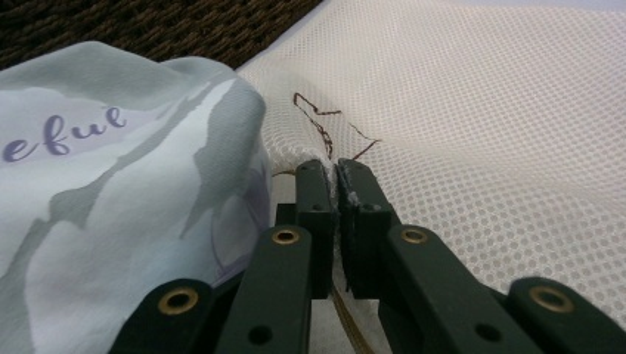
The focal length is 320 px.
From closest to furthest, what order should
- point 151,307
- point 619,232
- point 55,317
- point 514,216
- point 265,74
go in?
point 151,307, point 55,317, point 619,232, point 514,216, point 265,74

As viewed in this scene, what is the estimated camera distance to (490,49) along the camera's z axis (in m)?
0.231

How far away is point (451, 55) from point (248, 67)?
17.3 cm

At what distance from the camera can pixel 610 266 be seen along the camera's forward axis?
0.335 feet

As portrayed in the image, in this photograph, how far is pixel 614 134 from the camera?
162mm

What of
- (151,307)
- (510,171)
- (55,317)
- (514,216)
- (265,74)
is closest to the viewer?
(151,307)

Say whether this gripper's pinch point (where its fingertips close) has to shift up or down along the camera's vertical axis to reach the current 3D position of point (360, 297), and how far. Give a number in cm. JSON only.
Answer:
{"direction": "down", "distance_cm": 2.5}

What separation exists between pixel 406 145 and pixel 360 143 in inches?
1.08

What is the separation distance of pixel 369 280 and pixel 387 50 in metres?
0.224

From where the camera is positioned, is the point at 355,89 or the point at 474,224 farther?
the point at 355,89

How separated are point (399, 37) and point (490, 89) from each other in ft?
0.316

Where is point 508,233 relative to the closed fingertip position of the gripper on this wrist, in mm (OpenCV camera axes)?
(68, 16, 13)

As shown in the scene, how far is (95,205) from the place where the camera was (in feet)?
0.276

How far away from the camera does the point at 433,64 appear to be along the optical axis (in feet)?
0.774

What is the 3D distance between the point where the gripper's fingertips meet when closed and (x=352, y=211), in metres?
0.029

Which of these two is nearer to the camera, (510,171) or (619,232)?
(619,232)

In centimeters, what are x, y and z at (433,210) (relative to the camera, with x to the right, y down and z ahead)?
(5.7, 1.6, 15.1)

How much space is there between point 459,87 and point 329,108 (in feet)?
0.288

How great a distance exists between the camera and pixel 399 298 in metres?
0.070

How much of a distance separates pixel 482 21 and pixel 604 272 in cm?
22.2

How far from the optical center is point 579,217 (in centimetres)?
12.2

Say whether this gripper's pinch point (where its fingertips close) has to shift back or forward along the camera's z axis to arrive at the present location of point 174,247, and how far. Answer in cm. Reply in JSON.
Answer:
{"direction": "back", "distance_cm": 2.6}

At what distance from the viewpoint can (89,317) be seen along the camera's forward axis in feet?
0.257

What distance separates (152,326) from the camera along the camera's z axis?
5.1 cm

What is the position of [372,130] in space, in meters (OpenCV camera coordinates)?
(0.039, -0.030, 0.208)

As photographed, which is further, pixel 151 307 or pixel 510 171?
pixel 510 171

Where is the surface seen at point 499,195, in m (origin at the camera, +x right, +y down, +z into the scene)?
(0.085, 0.009, 0.144)
